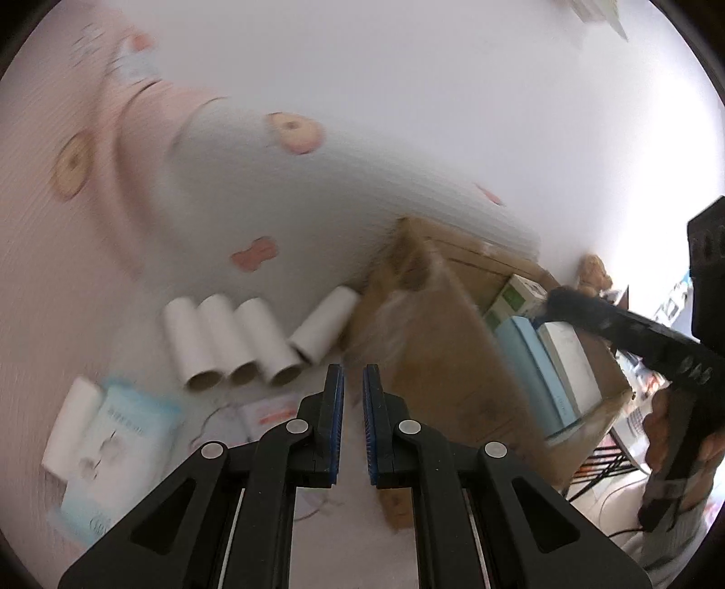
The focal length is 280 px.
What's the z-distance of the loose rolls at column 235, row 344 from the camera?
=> Close to 25.9 centimeters.
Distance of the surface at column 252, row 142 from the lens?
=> Around 23.3 centimeters.
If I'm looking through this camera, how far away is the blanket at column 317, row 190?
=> About 28.2 centimeters from the camera.
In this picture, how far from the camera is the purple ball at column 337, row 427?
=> The camera can't see the purple ball from here.
